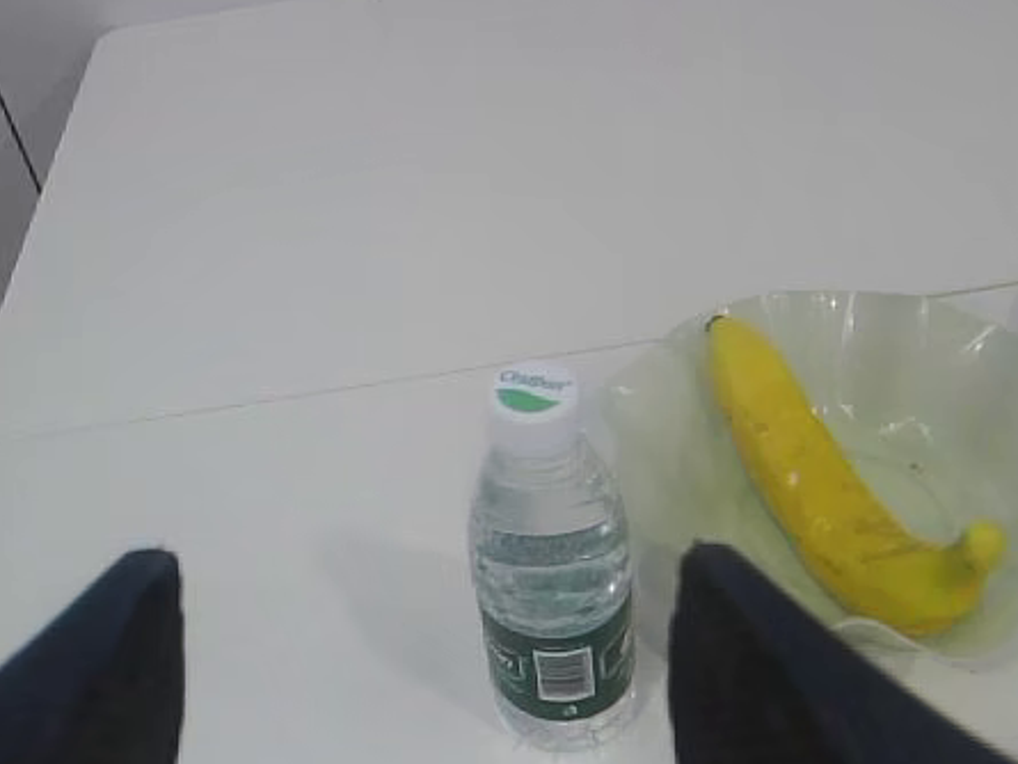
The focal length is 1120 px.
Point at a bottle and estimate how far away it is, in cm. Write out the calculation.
Pixel: (552, 584)
Endpoints: (469, 569), (630, 544)
Apparent size = √((630 − 469)² + (569 − 544)²) = 163 px
Actual size ≈ 5.8 cm
Depth = focal length × actual size ÷ apparent size = 1120 × 5.8 ÷ 163 = 39.9 cm
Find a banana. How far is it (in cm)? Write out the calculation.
Pixel: (815, 481)
Endpoints: (717, 399), (974, 612)
Apparent size = √((974 − 717)² + (612 − 399)²) = 334 px
Actual size ≈ 15.0 cm
Depth = focal length × actual size ÷ apparent size = 1120 × 15.0 ÷ 334 = 50.3 cm
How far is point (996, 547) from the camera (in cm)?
39.9
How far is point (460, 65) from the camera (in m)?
0.915
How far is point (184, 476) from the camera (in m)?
0.604
